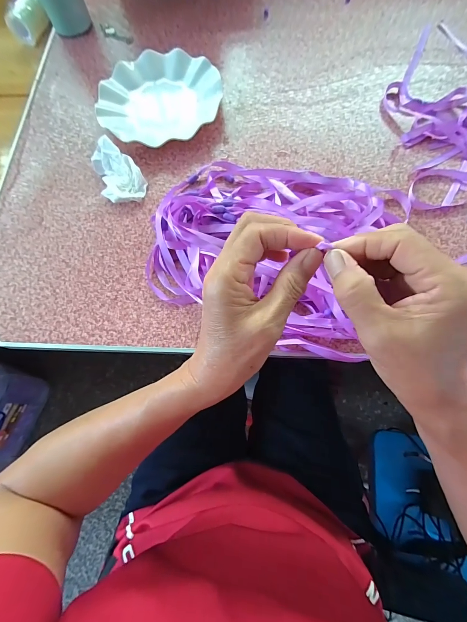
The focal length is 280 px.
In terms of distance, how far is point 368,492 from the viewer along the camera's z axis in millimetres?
568

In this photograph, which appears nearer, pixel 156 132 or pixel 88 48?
pixel 156 132

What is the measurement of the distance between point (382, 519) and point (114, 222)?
2.309 feet

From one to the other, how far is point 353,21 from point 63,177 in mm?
545

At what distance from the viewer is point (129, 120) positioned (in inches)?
16.41

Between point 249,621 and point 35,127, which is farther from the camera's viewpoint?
point 35,127

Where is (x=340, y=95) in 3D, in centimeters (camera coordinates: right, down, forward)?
(16.4, -33.2, 43.5)

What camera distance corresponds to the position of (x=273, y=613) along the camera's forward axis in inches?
8.39

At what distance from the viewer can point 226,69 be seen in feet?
1.51

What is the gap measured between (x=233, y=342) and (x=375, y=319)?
3.52 inches

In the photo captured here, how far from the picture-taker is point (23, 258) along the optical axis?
1.215ft

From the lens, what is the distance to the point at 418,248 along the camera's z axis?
164 mm

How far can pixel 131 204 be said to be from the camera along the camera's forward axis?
1.275 feet

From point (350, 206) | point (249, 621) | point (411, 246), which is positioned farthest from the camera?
point (350, 206)

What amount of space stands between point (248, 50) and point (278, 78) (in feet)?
0.27

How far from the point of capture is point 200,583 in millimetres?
225

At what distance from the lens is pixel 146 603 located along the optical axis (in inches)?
7.90

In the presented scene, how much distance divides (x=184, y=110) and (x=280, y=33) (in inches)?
9.31

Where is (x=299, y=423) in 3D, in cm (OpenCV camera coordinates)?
(11.4, 19.3, 48.6)

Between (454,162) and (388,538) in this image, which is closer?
(454,162)

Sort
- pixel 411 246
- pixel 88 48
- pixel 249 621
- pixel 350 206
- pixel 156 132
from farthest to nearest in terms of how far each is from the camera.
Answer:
1. pixel 88 48
2. pixel 156 132
3. pixel 350 206
4. pixel 249 621
5. pixel 411 246

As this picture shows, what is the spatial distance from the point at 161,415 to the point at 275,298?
13.1 cm

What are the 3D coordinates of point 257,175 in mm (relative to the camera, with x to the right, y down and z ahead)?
(33, -185, 387)
